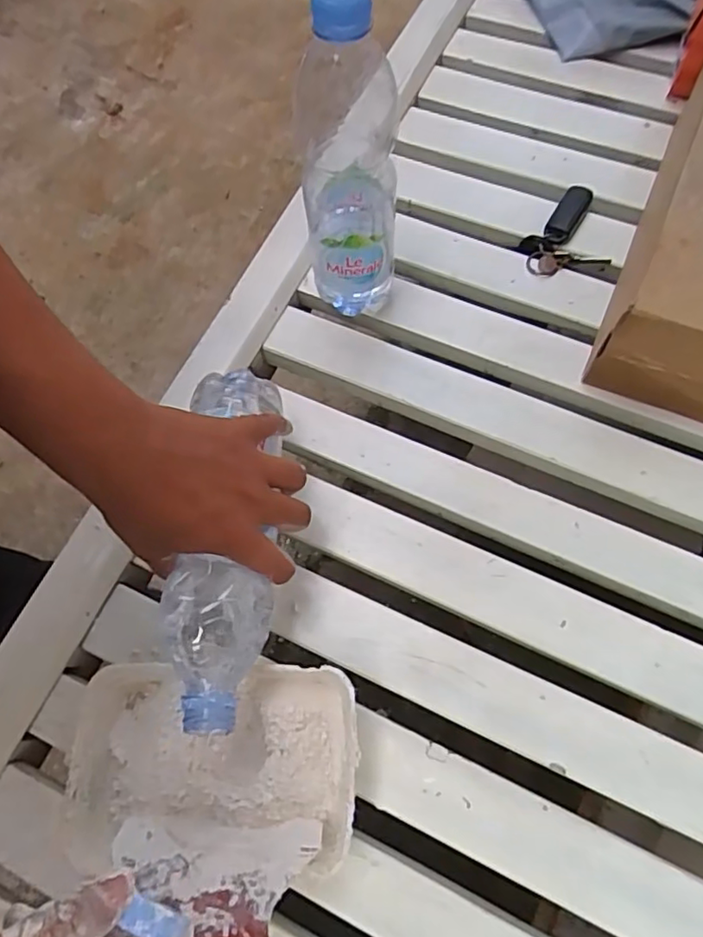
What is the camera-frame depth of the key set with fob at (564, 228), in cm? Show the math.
Edges: (591, 191), (530, 273)
True size across the line of sight ≈ 9.1 cm
Size in pixels = √((591 − 530)² + (273 − 191)²) = 102 px
Focal length ≈ 600 px
Depth = focal length × true size / size in pixels = 600 × 9.1 / 102 = 53.5 cm
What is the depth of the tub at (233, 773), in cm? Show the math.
Edges: (69, 766), (358, 766)
True size across the line of sight ≈ 18.0 cm
Size in pixels = 358 − 69 = 289 px
Depth = focal length × true size / size in pixels = 600 × 18.0 / 289 = 37.4 cm
